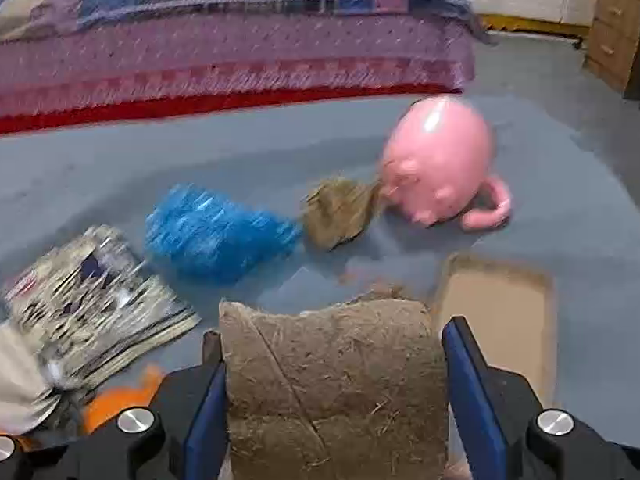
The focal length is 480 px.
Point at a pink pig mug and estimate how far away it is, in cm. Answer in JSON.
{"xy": [440, 162], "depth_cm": 31.9}
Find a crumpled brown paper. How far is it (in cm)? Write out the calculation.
Pixel: (340, 209)
Edge pixels: (301, 213), (373, 215)
Size in pixels = sqrt((373 - 301)^2 + (215 - 213)^2) = 72 px
Actual size: about 4.8 cm
Distance from the camera = focal length * actual size / size in pixels = 480 * 4.8 / 72 = 32.0 cm
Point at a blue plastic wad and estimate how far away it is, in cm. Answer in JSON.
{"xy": [219, 235], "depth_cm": 27.6}
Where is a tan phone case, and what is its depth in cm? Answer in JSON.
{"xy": [502, 332], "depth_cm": 26.5}
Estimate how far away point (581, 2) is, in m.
2.471
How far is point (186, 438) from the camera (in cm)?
7.3
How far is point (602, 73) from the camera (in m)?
2.041
